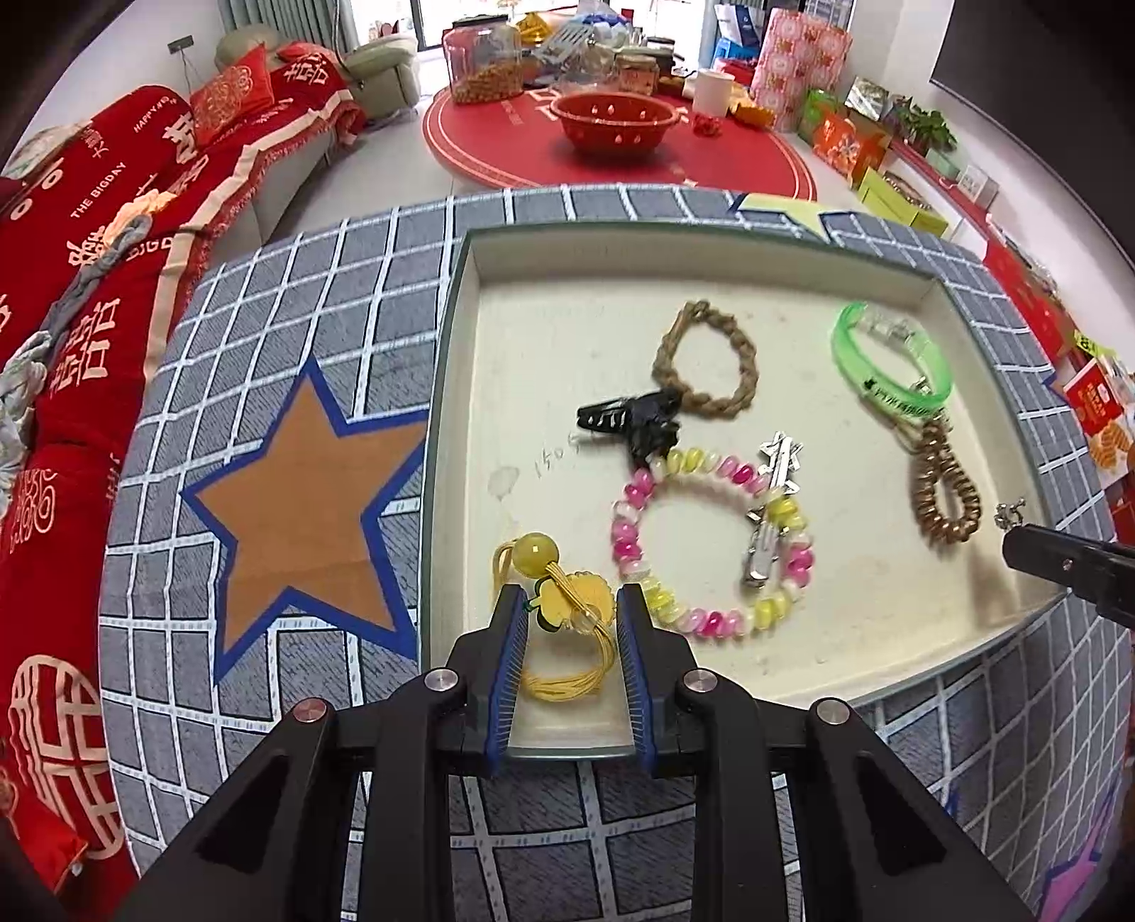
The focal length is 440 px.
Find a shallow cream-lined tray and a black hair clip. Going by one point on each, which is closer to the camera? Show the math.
Shallow cream-lined tray: pixel (557, 318), depth: about 19.3 cm
Black hair clip: pixel (644, 420), depth: about 15.1 cm
Comparison: 15.1 < 19.3
Closer: black hair clip
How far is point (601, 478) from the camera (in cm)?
16.1
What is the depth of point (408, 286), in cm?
21.1
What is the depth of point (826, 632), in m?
0.137
